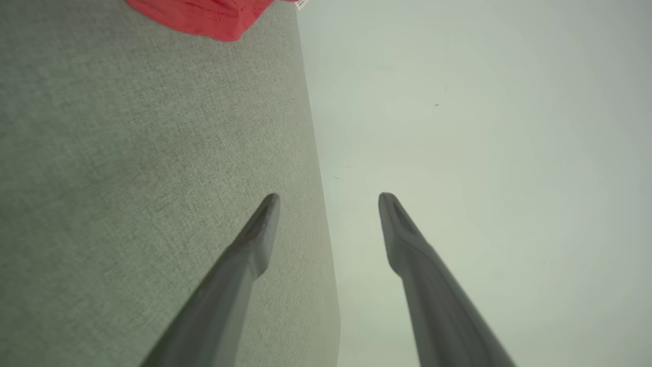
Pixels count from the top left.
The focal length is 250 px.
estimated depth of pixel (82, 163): 3.8 inches.
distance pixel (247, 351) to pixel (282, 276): 3.1 inches.
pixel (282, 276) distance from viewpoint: 10.6 inches.
